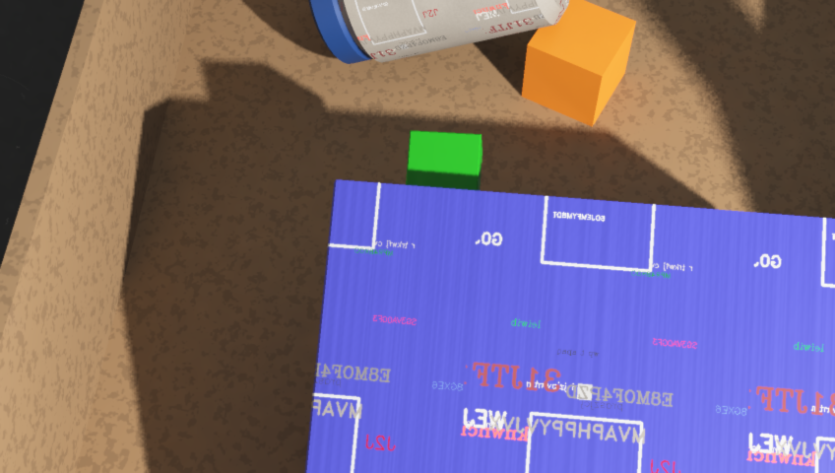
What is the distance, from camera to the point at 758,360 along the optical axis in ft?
1.504

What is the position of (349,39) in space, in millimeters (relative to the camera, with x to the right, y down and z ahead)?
(-33, -96, 619)

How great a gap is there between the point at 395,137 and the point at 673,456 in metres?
0.244

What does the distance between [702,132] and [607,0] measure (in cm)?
9.8

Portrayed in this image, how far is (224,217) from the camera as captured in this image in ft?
1.996

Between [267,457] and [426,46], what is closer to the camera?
[267,457]

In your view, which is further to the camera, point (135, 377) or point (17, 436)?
point (135, 377)

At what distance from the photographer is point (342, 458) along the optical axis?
0.457 meters

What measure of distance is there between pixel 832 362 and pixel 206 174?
1.022 feet

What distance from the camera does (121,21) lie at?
554mm

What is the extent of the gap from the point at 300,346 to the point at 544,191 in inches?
5.60

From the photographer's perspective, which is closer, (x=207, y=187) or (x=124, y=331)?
(x=124, y=331)

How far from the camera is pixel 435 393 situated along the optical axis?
1.510ft

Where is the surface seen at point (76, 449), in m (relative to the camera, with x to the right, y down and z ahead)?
(-0.145, 0.091, 0.538)

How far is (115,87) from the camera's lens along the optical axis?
1.813ft

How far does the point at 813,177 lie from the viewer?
622 mm

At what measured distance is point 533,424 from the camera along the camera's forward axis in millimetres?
457
